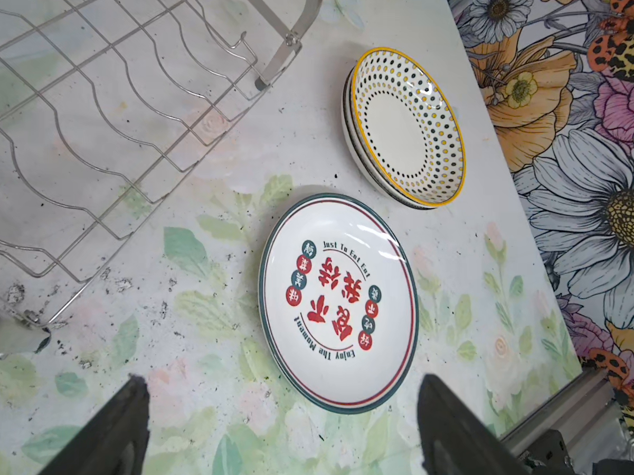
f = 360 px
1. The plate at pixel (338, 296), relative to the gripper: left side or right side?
right
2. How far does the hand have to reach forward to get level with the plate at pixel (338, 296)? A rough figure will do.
22 cm
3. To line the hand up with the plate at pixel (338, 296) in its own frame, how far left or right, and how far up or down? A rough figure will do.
5 cm right, 16 cm down
